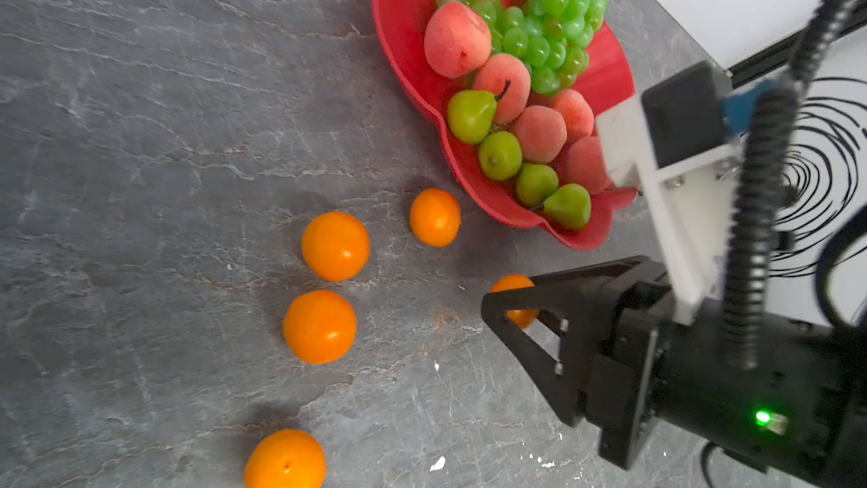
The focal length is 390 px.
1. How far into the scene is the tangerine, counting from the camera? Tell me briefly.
I'd say 7.5 inches.
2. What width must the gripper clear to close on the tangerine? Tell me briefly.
I'd put it at 1.3 inches.
